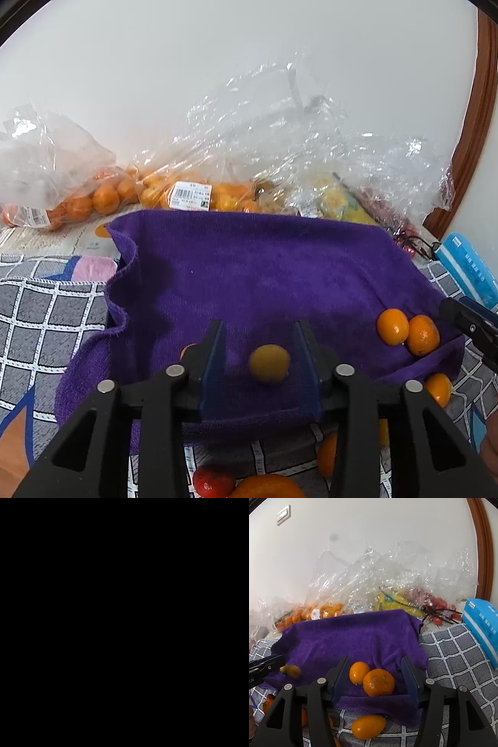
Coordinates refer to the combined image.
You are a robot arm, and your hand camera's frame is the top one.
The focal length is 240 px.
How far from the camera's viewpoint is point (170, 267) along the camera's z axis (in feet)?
0.708

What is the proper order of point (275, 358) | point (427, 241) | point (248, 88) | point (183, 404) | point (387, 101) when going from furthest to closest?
point (427, 241)
point (387, 101)
point (248, 88)
point (275, 358)
point (183, 404)

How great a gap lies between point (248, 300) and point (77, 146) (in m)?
0.245

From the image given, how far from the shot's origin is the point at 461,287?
27.5 centimetres

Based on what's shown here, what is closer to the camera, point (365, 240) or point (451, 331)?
point (451, 331)

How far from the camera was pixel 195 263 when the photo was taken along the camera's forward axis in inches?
9.01

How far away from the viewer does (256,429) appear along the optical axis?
0.318ft

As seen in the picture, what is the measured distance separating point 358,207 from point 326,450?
12.72 inches

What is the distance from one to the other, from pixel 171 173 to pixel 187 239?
4.38 inches

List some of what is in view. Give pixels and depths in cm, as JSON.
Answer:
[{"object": "purple towel", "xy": [256, 276], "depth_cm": 23.0}, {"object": "yellowish fruit", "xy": [269, 362], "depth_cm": 13.5}]

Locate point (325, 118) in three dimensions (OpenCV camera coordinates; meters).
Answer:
(0.124, -0.219, 0.333)

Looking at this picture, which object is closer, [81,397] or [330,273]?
[81,397]

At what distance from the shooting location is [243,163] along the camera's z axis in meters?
0.309

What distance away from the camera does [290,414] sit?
10.3 centimetres

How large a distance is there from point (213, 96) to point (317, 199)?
0.650 ft

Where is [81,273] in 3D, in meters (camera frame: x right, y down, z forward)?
(-0.165, 0.021, 0.187)

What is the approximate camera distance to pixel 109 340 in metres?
0.114

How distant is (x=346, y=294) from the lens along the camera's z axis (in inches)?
9.17
